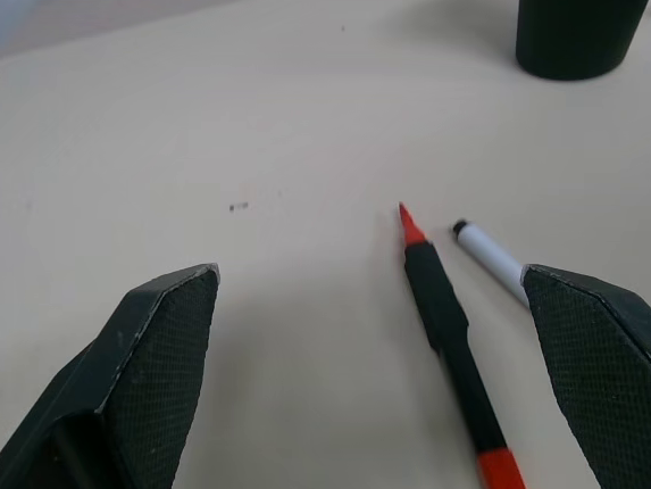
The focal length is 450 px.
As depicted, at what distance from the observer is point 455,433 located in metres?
0.139

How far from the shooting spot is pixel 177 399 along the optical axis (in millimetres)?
77

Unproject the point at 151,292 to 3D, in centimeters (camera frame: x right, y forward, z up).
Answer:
(-3.0, 7.6, -0.8)

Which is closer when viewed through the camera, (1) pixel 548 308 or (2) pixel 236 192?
(1) pixel 548 308

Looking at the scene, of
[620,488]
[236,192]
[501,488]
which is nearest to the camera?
[620,488]

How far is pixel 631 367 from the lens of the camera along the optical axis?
2.58 inches

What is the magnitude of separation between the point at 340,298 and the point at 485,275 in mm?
58

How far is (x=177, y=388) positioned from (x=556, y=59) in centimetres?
25.9

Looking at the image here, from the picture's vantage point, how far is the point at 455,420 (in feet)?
0.464

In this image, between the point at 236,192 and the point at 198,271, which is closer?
the point at 198,271

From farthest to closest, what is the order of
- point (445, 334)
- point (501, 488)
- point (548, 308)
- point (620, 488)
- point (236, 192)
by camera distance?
point (236, 192) → point (445, 334) → point (501, 488) → point (548, 308) → point (620, 488)

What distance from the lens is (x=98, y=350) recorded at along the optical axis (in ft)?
0.211

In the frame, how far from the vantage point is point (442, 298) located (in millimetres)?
165

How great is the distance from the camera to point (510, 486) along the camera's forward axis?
122mm

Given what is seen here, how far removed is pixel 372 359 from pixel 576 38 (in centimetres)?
20.1

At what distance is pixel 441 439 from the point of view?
0.453 feet

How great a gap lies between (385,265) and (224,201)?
9.4 centimetres

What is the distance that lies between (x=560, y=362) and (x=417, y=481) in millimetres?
67

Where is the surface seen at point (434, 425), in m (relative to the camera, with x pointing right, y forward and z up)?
(0.034, 0.141, -0.057)

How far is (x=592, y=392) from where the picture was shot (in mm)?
76

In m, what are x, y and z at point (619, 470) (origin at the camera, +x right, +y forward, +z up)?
(0.046, 0.069, -0.035)

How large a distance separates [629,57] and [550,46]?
0.056 m

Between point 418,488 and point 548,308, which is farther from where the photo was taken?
point 418,488
